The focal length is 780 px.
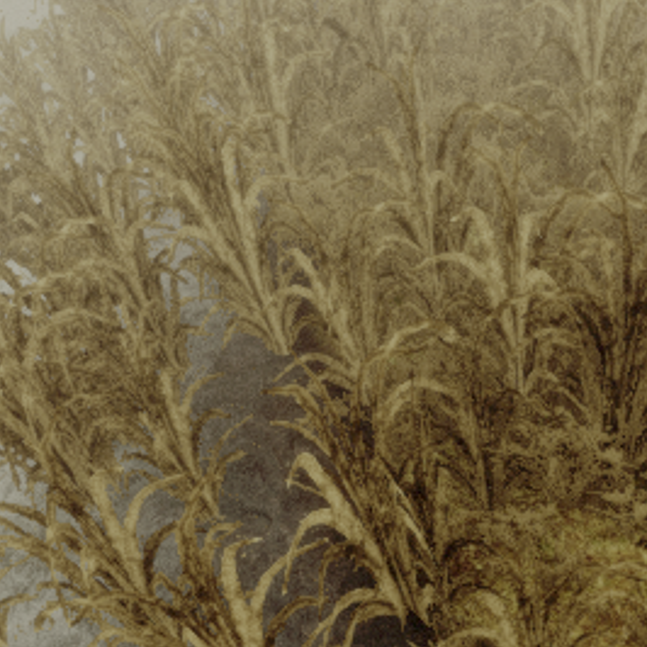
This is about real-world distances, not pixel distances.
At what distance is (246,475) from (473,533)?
4.47 ft

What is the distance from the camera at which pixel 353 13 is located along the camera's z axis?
665 centimetres

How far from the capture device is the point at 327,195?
17.0ft

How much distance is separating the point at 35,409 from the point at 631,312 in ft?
9.56

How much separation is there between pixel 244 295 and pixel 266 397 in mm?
676

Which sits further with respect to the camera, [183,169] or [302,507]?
[183,169]

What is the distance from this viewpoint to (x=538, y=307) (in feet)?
10.6

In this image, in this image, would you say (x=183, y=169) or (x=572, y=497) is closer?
(x=572, y=497)

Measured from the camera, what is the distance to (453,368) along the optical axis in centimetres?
415

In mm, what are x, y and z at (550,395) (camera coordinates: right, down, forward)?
(1246, 420, 4517)

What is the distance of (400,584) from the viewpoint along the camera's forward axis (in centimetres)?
360

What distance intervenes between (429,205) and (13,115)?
414 cm

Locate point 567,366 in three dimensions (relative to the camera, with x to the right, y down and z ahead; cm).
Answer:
(125, 24, 425)

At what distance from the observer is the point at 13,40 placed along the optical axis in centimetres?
731

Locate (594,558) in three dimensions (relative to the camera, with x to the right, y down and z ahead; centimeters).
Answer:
(127, 113, 382)

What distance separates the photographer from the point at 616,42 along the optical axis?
16.5 ft

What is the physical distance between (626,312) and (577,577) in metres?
1.26

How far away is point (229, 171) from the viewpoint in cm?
420

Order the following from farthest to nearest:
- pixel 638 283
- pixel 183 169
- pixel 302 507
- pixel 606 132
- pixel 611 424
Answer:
pixel 606 132 > pixel 183 169 > pixel 302 507 > pixel 611 424 > pixel 638 283

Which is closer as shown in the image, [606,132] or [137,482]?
[137,482]

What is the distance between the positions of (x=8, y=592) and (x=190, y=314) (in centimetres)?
238

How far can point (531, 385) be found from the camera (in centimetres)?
394

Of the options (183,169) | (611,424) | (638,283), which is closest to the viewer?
(638,283)
